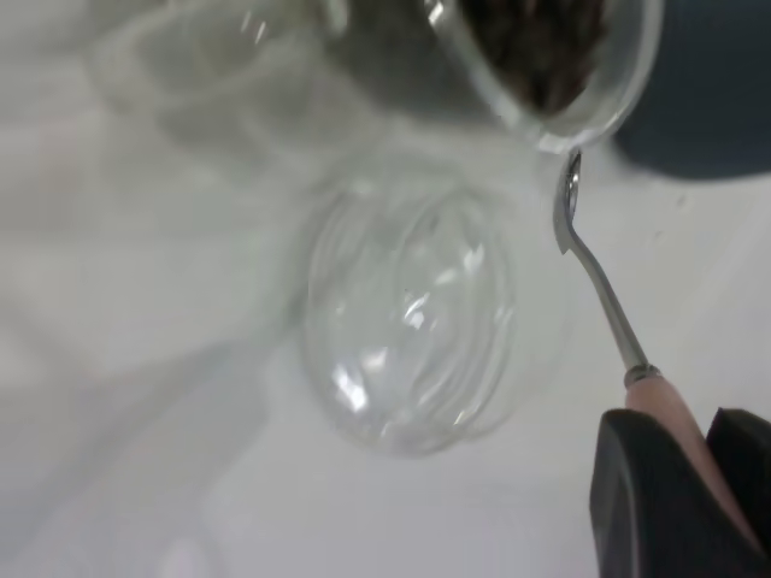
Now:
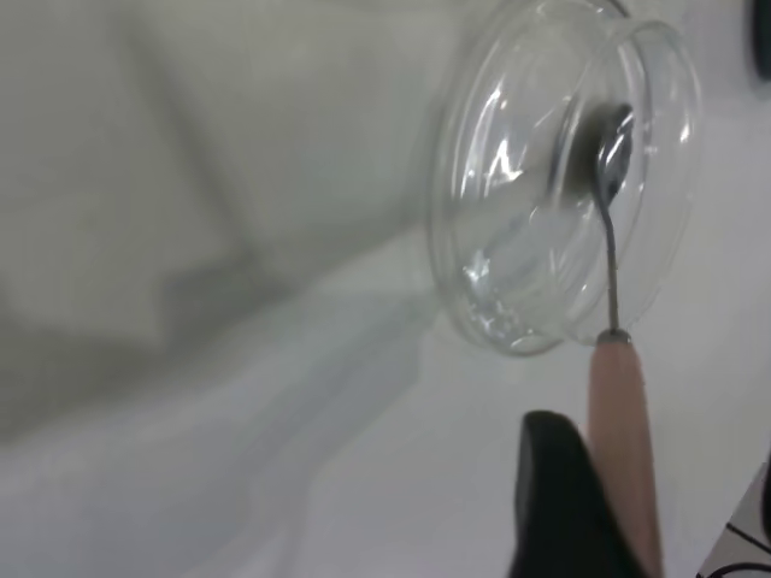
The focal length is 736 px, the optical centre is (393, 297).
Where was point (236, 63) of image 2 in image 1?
[129, 298]
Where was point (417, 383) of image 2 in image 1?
[343, 498]
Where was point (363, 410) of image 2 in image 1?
[294, 530]
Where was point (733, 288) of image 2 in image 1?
[672, 348]
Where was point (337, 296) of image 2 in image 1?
[250, 445]
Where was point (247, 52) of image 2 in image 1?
[137, 288]
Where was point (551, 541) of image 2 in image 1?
on the gripper
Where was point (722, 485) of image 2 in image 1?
hidden
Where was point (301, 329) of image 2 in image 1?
[221, 477]
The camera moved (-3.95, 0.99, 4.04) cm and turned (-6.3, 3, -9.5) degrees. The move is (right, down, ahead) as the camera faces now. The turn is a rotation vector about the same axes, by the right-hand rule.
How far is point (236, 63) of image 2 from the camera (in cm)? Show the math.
Match in image 1: (129, 298)
Lens distortion: small
With the camera's turn undone = (129, 298) rotated by (6.3, -3, 9.5) degrees = (92, 168)
Parallax in x = 92 − 236 = -144 px
Pixels from centre = 92 − 393 = -301 px
Depth = (focal length × move right − pixels from centre × move ahead) / parallax = (736 × (-3.95) − (-301) × 4.04) / (-144) = (-2907.2 − (-1216.04)) / (-144) = -1691.16 / (-144) = 11.7 cm
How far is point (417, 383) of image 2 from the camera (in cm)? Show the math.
Match in image 1: (343, 498)
Lens distortion: small
With the camera's turn undone = (343, 498) rotated by (6.3, -3, 9.5) degrees = (280, 401)
Parallax in x = 280 − 417 = -137 px
Pixels from centre = 280 − 393 = -113 px
Depth = (focal length × move right − pixels from centre × move ahead) / parallax = (736 × (-3.95) − (-113) × 4.04) / (-137) = (-2907.2 − (-456.52)) / (-137) = -2450.68 / (-137) = 17.9 cm
